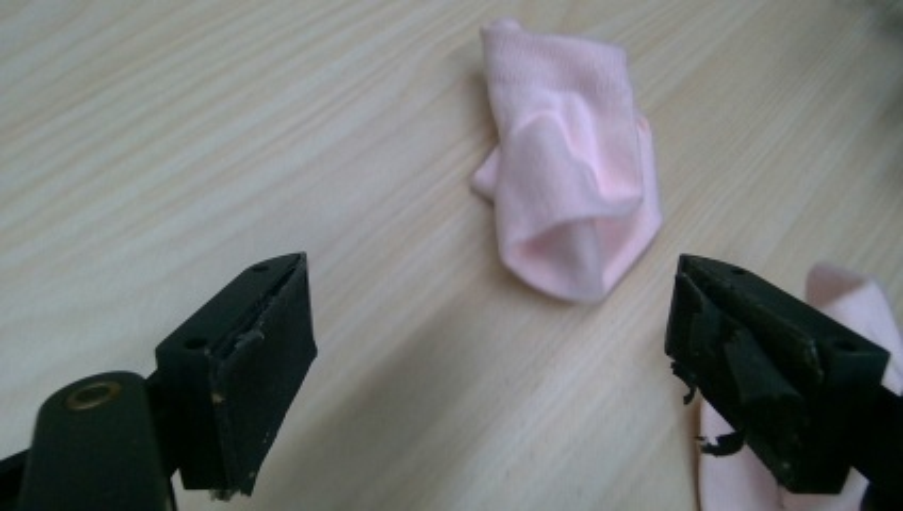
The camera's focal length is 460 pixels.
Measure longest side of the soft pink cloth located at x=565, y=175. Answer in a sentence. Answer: Measured along its longest side, the soft pink cloth located at x=565, y=175 is about 0.093 m.
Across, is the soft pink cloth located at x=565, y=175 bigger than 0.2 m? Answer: nope
